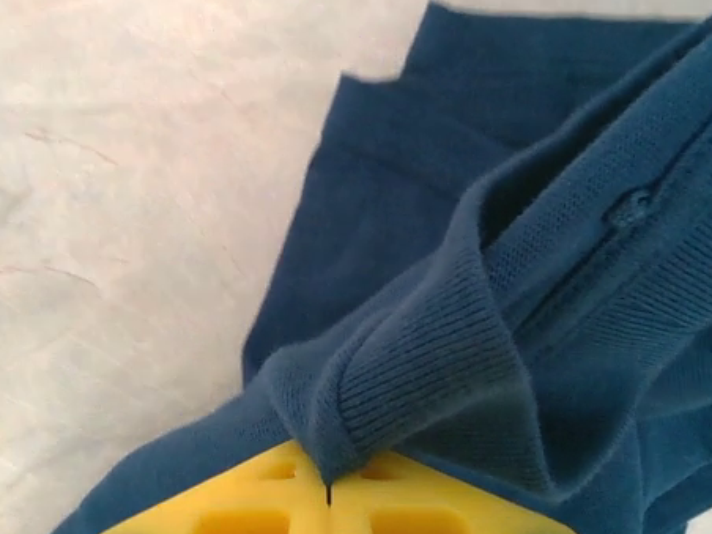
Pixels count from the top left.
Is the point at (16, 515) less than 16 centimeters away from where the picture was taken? No
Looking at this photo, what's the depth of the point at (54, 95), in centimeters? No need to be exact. Approximately 28 centimeters
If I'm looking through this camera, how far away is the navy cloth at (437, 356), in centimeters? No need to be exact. Approximately 8 centimeters
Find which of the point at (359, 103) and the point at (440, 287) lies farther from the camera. The point at (359, 103)
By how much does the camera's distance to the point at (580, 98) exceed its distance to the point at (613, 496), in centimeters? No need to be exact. Approximately 7 centimeters
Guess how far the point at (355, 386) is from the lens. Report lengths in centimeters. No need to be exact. Approximately 8 centimeters
